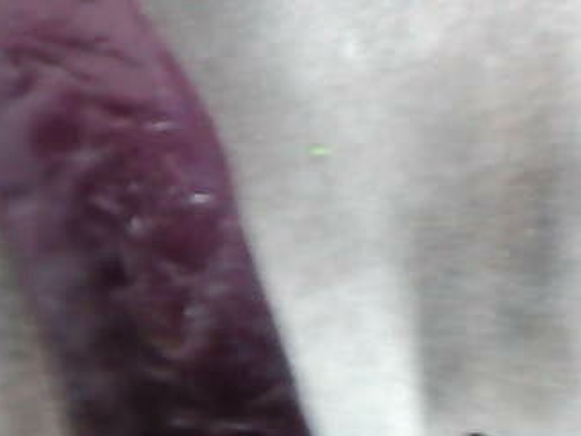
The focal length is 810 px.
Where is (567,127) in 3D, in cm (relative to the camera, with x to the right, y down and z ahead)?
(5.1, -1.6, 16.1)

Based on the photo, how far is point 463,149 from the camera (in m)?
0.156

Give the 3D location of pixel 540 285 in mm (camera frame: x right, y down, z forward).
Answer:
(47, 13, 159)

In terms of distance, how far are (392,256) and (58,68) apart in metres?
0.071

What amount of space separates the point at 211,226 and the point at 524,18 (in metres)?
0.079

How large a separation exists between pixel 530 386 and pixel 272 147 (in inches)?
2.62

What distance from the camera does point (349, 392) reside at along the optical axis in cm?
15.0

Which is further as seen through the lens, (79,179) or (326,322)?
(326,322)

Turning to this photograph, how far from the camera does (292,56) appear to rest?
14.9cm

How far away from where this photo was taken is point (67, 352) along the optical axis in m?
0.109

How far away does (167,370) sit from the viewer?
0.107 metres

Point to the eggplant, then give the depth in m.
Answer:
(147,356), 0.107 m

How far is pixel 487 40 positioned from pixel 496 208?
3.1 centimetres

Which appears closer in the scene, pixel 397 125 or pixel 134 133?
pixel 134 133

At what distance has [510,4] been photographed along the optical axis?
15.9cm

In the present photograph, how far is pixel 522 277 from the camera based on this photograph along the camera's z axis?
0.519 feet

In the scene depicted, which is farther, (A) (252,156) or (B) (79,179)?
(A) (252,156)

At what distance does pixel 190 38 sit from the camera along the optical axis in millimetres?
145
